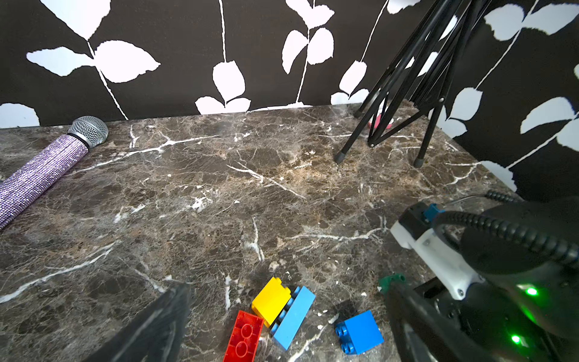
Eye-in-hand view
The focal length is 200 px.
Which is at a greater distance from the camera, pixel 111,302 or pixel 114,345? Reply in plain English.
From the camera's viewpoint, the farther of pixel 111,302 and pixel 114,345 is pixel 111,302.
Compute the depth difference, pixel 65,13 minus pixel 158,285. Reply in plain English.
The camera's distance to pixel 65,13 is greater than its distance to pixel 158,285 by 6.4cm.
Can you tell me whether pixel 262,192 or pixel 231,137 is closer to the camera? Reply in plain English.
Weighing pixel 262,192 against pixel 231,137 for camera distance, the nearer is pixel 262,192.
For this image, determine the depth of pixel 295,339. Reply in plain English.
From the viewpoint of this photo, pixel 295,339 is 25.3cm away.
How long would a straight line from pixel 158,285 to pixel 65,13 be? Reply in plain English.
Measured in 3D, the distance from pixel 158,285 to pixel 65,13 is 43.5cm.
